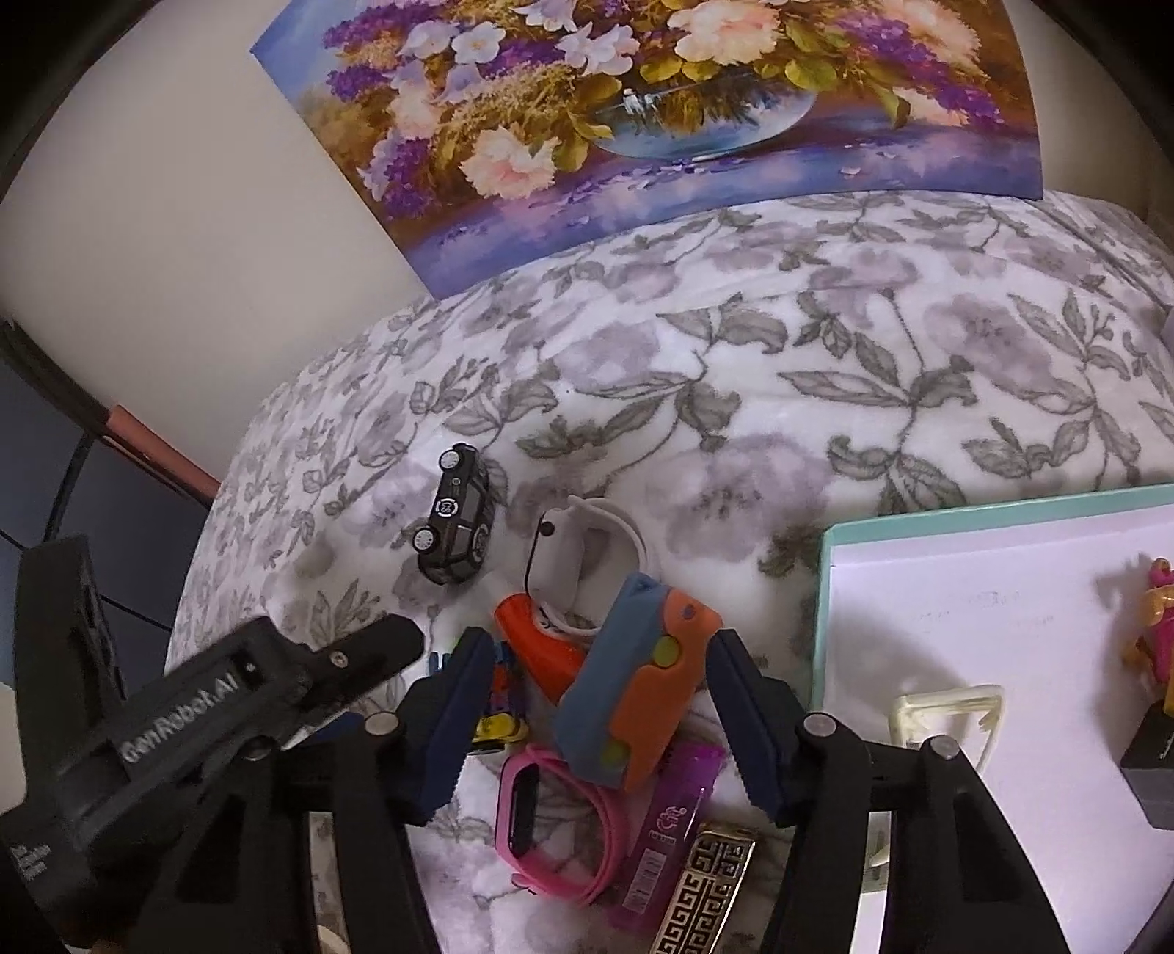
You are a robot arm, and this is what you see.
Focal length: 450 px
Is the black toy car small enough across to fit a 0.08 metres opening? yes
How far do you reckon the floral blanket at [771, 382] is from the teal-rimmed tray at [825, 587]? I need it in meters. 0.111
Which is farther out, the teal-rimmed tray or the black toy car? black toy car
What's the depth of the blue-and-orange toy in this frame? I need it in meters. 0.132
